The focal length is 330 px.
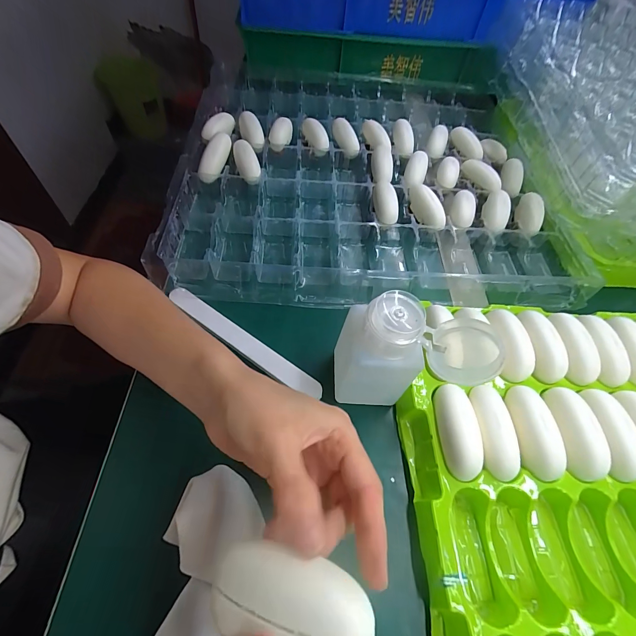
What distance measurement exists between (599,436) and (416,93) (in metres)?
0.587

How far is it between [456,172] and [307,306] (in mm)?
267

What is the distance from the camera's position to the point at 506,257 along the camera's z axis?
40.0 centimetres

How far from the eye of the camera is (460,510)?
0.244m

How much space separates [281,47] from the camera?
55.3 centimetres

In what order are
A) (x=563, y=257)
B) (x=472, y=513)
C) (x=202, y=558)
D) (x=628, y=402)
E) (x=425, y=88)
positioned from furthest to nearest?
(x=425, y=88) → (x=563, y=257) → (x=628, y=402) → (x=472, y=513) → (x=202, y=558)

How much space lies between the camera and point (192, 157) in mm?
398

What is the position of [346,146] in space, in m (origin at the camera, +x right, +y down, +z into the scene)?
(0.039, -0.234, 0.455)

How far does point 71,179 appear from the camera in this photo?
1543 millimetres

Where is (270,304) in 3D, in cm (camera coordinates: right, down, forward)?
(-4.6, -1.3, 32.3)

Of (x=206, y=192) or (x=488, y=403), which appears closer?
(x=488, y=403)

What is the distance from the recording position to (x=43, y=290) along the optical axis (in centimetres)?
24.3

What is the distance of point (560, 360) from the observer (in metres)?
0.278

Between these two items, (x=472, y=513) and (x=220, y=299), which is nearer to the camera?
(x=472, y=513)

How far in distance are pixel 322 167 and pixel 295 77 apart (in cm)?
24.5

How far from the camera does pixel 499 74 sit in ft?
1.571

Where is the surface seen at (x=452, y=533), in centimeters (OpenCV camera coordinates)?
(8.7, 14.0, 21.5)

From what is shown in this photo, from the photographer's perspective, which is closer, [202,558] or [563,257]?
[202,558]

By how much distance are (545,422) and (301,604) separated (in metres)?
0.209

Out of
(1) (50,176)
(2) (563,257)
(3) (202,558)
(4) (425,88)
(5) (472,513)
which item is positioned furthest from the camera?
(1) (50,176)

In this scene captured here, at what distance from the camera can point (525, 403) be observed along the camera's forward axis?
10.07 inches

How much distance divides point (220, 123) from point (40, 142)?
5.048ft

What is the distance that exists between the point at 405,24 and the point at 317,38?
14.0cm
